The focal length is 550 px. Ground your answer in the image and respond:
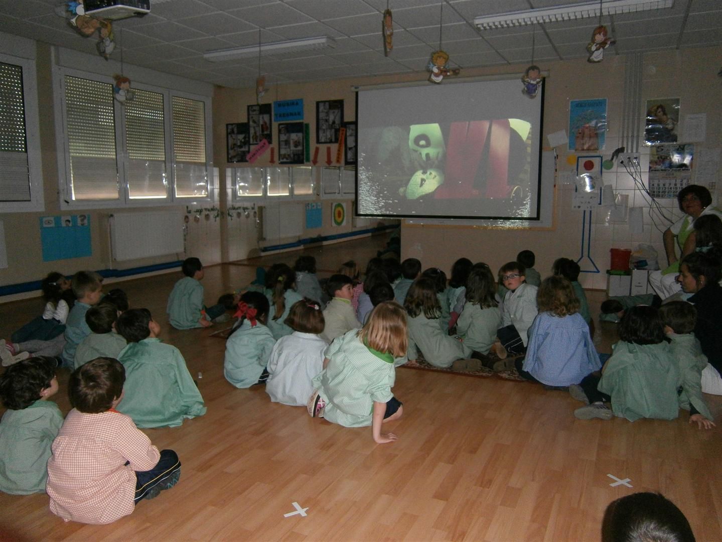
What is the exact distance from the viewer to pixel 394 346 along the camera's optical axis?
2.81 meters

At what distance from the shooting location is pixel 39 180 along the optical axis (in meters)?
6.56

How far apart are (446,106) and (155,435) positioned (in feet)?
18.4

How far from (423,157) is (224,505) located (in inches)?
229

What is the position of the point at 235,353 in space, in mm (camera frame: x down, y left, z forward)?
(558, 849, 3703)

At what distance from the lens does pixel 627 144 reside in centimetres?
650

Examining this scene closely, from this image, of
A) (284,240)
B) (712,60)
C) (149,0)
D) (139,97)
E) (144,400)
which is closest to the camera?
(144,400)

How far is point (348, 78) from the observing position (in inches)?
305

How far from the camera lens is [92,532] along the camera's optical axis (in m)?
2.19

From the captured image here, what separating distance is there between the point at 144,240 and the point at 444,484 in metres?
6.58

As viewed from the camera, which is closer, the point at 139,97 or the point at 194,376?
the point at 194,376

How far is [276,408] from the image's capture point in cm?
340

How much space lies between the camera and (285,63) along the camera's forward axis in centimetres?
696

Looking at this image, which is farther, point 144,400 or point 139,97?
point 139,97

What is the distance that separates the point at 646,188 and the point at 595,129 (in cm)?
92

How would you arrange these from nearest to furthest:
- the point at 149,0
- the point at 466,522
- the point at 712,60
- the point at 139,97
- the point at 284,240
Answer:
the point at 466,522, the point at 149,0, the point at 712,60, the point at 139,97, the point at 284,240

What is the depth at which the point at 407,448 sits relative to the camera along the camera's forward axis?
9.41 ft

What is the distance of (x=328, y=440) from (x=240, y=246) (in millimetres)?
7216

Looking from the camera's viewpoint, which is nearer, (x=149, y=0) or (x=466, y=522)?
(x=466, y=522)

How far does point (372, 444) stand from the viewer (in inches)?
115

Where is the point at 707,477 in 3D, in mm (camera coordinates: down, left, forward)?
(967, -1627, 2568)

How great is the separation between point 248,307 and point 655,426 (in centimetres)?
254

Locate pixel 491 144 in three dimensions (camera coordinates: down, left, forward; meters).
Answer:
(-1.61, -1.67, 6.99)
